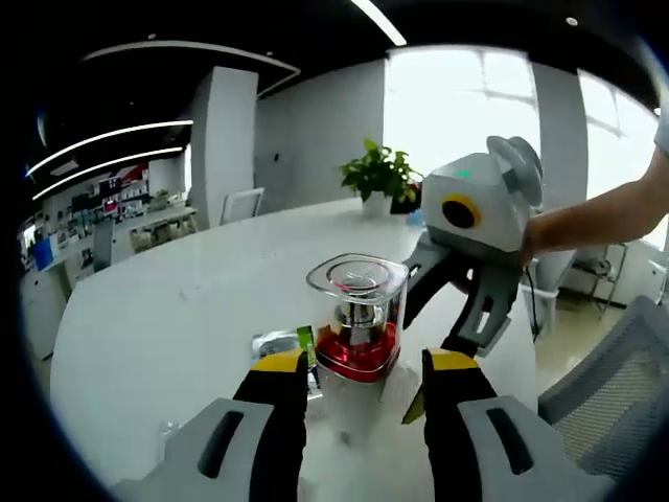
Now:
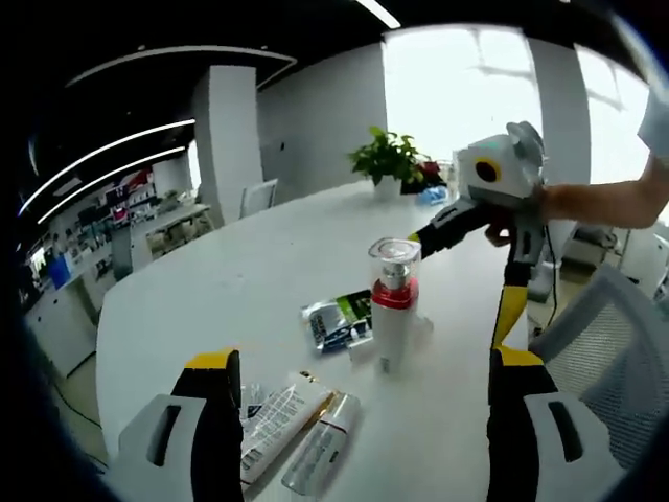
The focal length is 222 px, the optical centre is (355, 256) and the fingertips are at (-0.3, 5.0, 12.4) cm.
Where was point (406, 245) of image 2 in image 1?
[380, 268]
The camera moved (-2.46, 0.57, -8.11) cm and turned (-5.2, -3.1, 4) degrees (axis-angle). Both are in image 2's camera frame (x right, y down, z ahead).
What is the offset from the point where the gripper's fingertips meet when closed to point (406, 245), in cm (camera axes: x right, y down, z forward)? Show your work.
Match in image 1: (380, 268)
Lens distortion: small
Without the rotation = (380, 268) rotated by (5.2, 3.1, -4) degrees = (392, 246)
Parallax in x = 392 - 406 = -14 px
Pixels from centre = 392 - 355 = 37 px
Depth = (focal length * move right - pixels from centre * move ahead) / parallax = (222 * (-2.46) - 37 * (-8.11)) / (-14) = (-546.12 - (-300.07)) / (-14) = -246.05 / (-14) = 17.6 cm
Right of the camera = (x - centre x) * depth / focal length = (406 - 355) * 17.6 / 222 = 4.0 cm
Down from the camera = (y - centre y) * depth / focal length = (245 - 256) * 17.6 / 222 = -0.9 cm
From the fingertips = (right, down, depth) - fingertips = (4.0, -0.9, 17.6) - (-0.3, 5.0, 12.4) = (4.3, -5.9, 5.2) cm
Between the fingers? no
